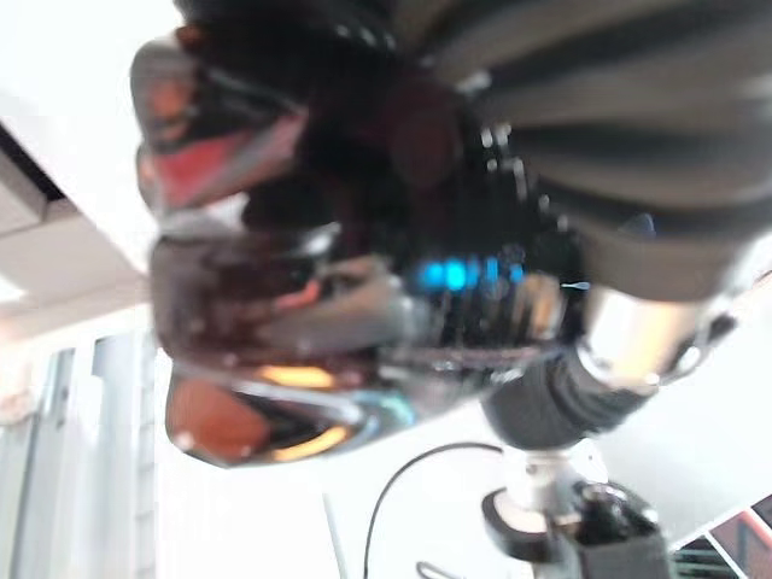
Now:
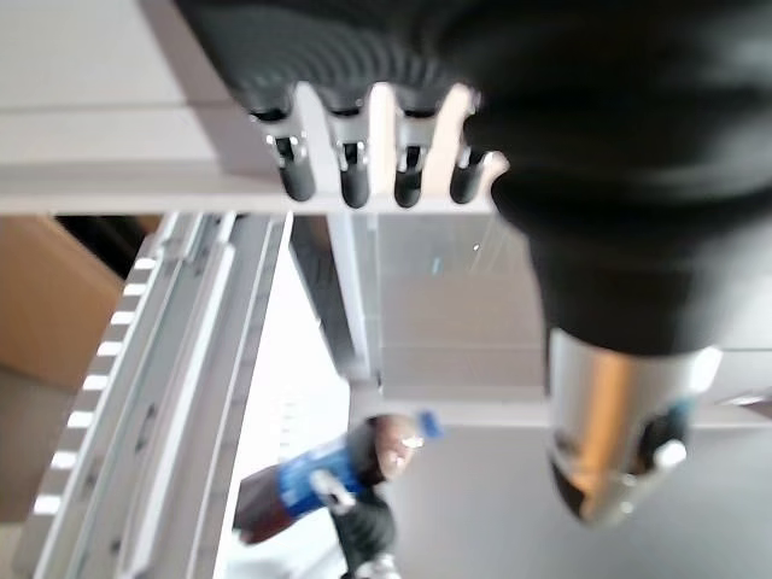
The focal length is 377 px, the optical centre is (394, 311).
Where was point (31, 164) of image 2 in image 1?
out of view
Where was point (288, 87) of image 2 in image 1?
moved
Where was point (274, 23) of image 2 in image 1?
moved
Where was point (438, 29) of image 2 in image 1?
on the gripper
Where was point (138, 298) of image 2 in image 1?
out of view
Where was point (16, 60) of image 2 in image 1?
out of view
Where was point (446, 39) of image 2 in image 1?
on the gripper
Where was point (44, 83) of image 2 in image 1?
out of view
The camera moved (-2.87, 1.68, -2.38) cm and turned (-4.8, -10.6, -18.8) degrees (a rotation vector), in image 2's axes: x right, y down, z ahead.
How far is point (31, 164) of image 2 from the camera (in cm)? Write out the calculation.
In image 1: out of view, so can't triangulate
Estimated depth ≈ 27.4 cm
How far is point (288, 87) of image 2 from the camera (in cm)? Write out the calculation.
In image 1: it moved, so can't triangulate
Estimated depth ≈ 8.6 cm
